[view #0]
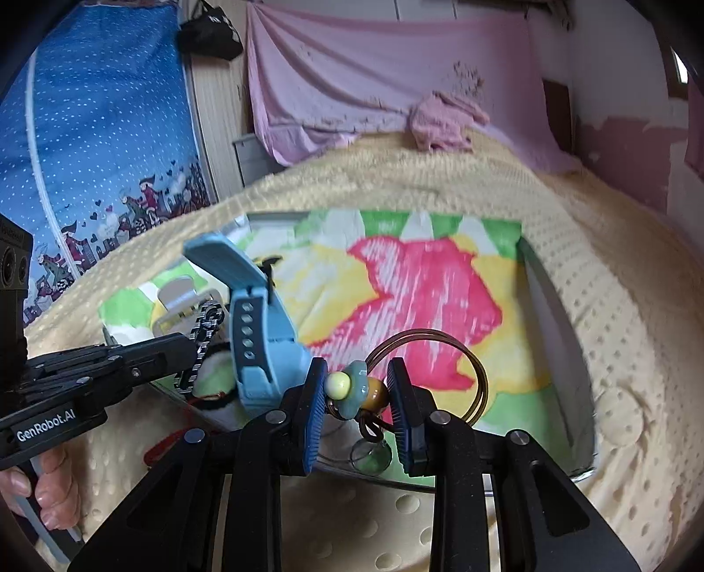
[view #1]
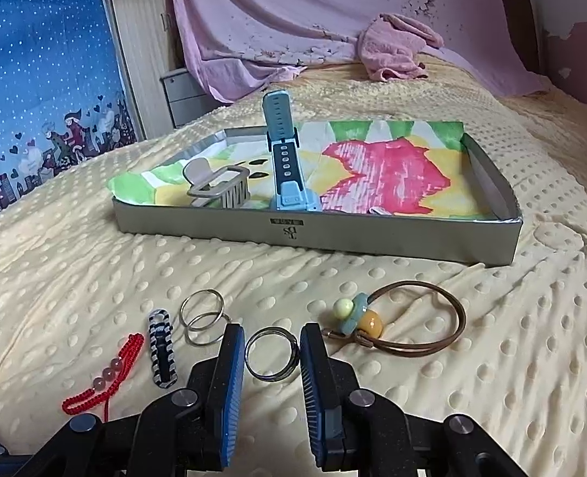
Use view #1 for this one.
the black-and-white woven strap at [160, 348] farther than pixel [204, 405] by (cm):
10.3
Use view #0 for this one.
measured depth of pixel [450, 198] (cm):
41.4
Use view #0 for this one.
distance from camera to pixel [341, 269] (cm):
26.2
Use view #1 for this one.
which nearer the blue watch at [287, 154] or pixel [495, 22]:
blue watch at [287, 154]
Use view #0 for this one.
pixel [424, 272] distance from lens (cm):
24.5
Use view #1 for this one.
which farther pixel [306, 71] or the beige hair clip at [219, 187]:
pixel [306, 71]
